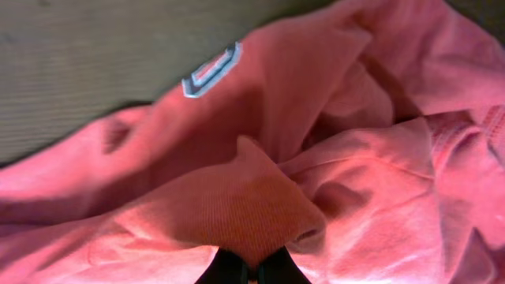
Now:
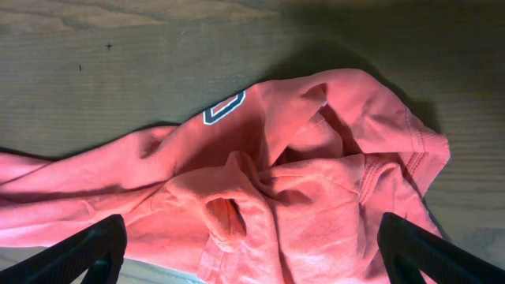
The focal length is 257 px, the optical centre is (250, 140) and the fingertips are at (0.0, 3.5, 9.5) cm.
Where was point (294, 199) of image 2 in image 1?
[339, 198]
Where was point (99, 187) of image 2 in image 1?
[61, 197]
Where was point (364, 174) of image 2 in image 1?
[431, 148]
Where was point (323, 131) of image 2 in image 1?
[364, 88]
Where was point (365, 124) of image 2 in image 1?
[425, 71]
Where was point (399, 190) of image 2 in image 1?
[482, 165]
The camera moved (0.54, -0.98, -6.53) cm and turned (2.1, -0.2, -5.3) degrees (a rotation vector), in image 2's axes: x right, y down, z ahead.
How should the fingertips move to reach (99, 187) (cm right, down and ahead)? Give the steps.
Same point in image 1: (61, 197)
Lens distortion: small
With the camera's turn undone = (61, 197) rotated by (-2.1, 0.2, 5.3) degrees = (56, 189)
Parallax in x = 56 − 99 = -43 px
Pixels from centre = 56 − 250 = -194 px
Depth = (focal length × move right − pixels from centre × move ahead) ÷ parallax = (257 × 0.54 − (-194) × (-6.53)) ÷ (-43) = (138.78 − 1266.82) ÷ (-43) = -1128.04 ÷ (-43) = 26.2 cm
Right of the camera = (x − centre x) × depth ÷ focal length = (99 − 250) × 26.2 ÷ 257 = -15.4 cm
Down from the camera = (y − centre y) × depth ÷ focal length = (187 − 140) × 26.2 ÷ 257 = 4.8 cm
From the fingertips = (right, down, depth) − fingertips = (-15.4, 4.8, 26.2) − (0.0, 3.5, 9.5) = (-15.4, 1.3, 16.7) cm
Would the fingertips close on that exact spot? no
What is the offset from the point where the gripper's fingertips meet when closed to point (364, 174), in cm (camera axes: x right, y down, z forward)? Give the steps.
Same point in image 1: (431, 148)
Lens distortion: small
With the camera's turn undone = (431, 148) rotated by (-2.1, 0.2, 5.3) degrees = (431, 174)
Parallax in x = 431 − 364 = 67 px
Pixels from centre = 431 − 250 = 181 px
Depth = (focal length × move right − pixels from centre × move ahead) ÷ parallax = (257 × 0.54 − 181 × (-6.53)) ÷ 67 = (138.78 − (-1181.93)) ÷ 67 = 1320.71 ÷ 67 = 19.7 cm
Right of the camera = (x − centre x) × depth ÷ focal length = (364 − 250) × 19.7 ÷ 257 = 8.7 cm
Down from the camera = (y − centre y) × depth ÷ focal length = (174 − 140) × 19.7 ÷ 257 = 2.6 cm
From the fingertips = (right, down, depth) − fingertips = (8.7, 2.6, 19.7) − (0.0, 3.5, 9.5) = (8.7, -0.9, 10.2) cm
Would the fingertips close on that exact spot? no
